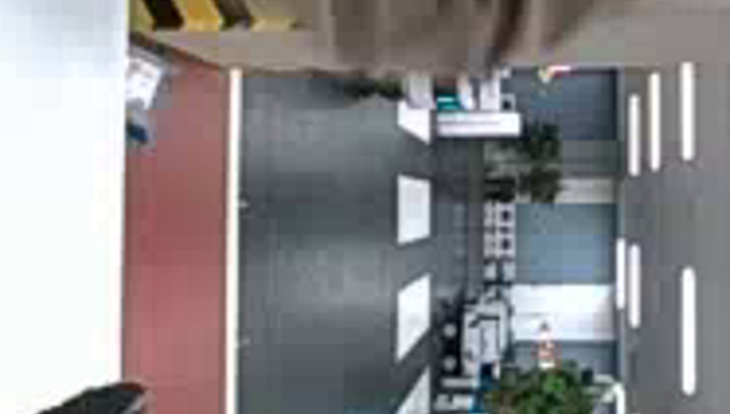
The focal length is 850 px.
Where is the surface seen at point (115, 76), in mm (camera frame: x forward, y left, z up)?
(599, 167, 90)

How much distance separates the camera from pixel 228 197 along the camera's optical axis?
3.179 meters

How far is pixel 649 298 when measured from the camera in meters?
9.050

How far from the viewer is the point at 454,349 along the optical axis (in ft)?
31.114

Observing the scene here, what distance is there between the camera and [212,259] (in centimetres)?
302.1

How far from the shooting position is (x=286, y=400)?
12.822 feet

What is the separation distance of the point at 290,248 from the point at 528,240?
241.49 inches

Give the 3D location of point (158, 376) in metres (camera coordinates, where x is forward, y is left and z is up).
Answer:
(2.619, 0.594, -0.497)

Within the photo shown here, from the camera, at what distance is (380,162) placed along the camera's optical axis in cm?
610.6

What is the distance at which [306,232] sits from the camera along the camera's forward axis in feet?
13.839

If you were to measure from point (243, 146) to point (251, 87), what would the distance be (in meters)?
0.242

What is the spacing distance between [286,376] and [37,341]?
345.6 cm

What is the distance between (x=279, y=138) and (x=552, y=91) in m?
6.785

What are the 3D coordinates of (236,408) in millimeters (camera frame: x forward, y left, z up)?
(3279, 463, -745)

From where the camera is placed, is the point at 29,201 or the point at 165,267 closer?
the point at 29,201

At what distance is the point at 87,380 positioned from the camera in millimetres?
574

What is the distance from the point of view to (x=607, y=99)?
9766mm

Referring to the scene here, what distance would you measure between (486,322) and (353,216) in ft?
15.576

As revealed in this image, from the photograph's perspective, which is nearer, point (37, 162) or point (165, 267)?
point (37, 162)

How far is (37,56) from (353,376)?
4821 mm
